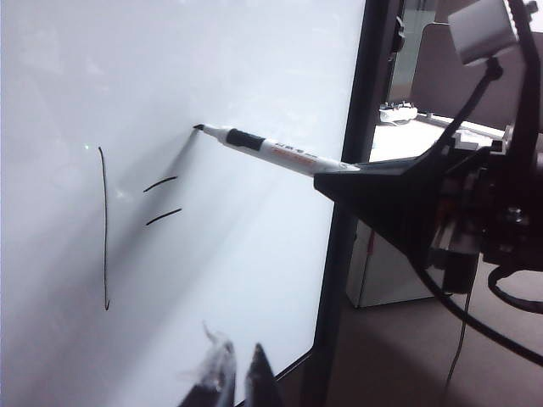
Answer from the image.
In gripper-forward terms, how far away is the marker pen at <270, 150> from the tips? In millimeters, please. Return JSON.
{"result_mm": 181}
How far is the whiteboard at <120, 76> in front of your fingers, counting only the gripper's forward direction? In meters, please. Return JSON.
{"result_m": 0.184}
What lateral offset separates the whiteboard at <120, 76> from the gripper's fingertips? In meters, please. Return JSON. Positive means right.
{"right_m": -0.091}
